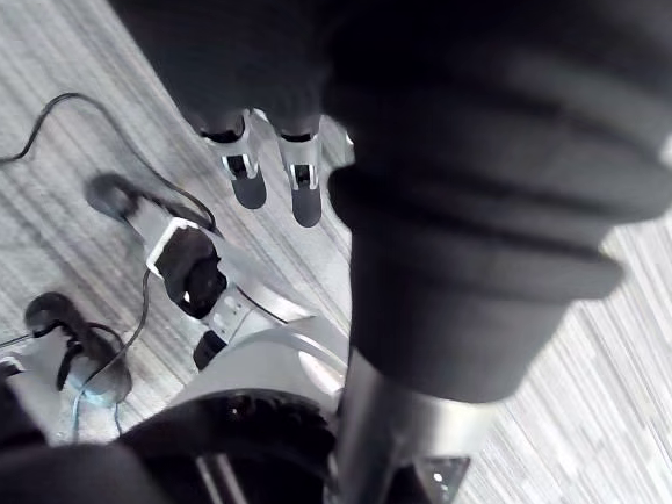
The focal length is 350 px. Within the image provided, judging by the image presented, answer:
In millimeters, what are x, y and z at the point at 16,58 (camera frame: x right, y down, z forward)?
(-473, -286, 538)

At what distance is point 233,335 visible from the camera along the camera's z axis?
370 mm

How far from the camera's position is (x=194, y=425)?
0.144 m

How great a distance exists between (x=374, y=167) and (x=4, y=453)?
101 mm

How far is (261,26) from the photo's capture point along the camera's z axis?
68mm

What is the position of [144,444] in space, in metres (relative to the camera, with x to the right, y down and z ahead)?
(-0.072, 0.072, 0.134)

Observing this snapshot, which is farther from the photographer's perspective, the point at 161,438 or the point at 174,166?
the point at 174,166

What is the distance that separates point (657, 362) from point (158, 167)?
1280mm

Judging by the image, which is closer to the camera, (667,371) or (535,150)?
(535,150)

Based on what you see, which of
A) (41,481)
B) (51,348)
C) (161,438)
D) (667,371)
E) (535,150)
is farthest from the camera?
(667,371)

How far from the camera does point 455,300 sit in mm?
67

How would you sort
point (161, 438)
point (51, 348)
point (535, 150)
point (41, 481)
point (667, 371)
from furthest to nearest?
point (667, 371) → point (51, 348) → point (161, 438) → point (41, 481) → point (535, 150)

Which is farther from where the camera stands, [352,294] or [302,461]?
[302,461]

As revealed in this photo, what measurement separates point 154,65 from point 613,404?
1199mm

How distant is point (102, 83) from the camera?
0.567 meters

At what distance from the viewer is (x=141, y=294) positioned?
0.610 metres

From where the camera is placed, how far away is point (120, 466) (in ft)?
0.285

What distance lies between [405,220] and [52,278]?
27.28 inches

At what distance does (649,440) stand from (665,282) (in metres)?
0.442

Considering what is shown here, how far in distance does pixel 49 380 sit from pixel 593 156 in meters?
0.623

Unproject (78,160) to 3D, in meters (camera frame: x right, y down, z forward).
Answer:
(-0.404, -0.143, 0.571)

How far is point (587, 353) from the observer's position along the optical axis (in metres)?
0.863

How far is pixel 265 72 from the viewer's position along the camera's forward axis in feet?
0.265
